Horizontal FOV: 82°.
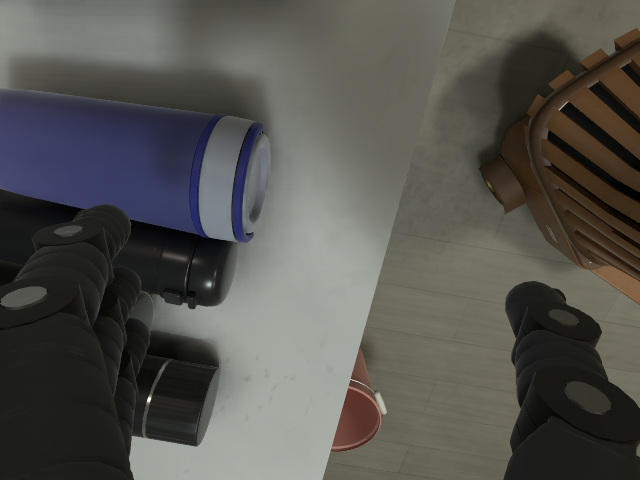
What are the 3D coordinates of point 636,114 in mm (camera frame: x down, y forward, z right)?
(-218, 636, 550)

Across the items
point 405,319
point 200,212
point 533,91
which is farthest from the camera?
point 405,319

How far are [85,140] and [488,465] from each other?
6.044 feet

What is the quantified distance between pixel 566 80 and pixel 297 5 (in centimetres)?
67.7

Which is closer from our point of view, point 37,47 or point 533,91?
point 37,47

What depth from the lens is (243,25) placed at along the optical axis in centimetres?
24.7

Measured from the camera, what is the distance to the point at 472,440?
1463 mm

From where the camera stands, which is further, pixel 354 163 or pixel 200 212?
pixel 354 163

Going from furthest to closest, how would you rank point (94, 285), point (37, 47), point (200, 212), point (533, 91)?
1. point (533, 91)
2. point (37, 47)
3. point (200, 212)
4. point (94, 285)

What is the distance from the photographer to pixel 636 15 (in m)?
0.86

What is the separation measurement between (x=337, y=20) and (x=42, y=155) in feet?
0.66

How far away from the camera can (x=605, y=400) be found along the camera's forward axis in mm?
80

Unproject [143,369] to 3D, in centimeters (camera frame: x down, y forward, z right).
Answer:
(11.6, 32.7, -15.8)

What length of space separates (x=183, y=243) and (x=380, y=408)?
3.255 ft

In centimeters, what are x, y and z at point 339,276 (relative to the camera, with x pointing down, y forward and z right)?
(3.2, 32.3, 1.7)

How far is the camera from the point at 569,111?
696 millimetres

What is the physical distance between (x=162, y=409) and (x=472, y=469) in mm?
1661

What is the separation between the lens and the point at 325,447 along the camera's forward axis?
0.41 metres

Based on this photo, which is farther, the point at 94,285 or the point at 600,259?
the point at 600,259

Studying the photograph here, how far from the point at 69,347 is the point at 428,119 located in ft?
3.38

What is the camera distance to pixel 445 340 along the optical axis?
1.27 meters

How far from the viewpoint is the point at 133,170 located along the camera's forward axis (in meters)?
0.21

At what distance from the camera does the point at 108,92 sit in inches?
10.54
